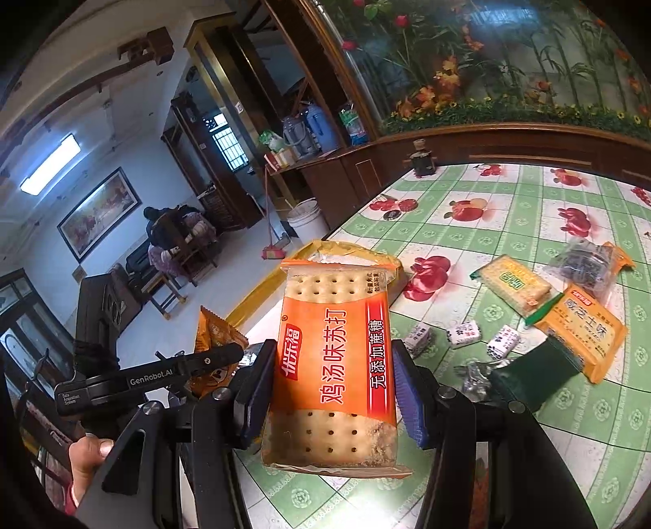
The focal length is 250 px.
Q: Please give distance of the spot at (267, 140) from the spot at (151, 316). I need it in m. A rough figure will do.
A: 2.9 m
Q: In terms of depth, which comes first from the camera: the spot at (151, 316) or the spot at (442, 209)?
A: the spot at (442, 209)
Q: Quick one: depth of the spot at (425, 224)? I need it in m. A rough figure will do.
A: 0.4 m
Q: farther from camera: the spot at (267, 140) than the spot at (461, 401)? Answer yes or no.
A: yes
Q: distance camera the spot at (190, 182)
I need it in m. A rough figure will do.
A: 4.0 m
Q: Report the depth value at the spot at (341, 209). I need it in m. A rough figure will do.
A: 1.8 m
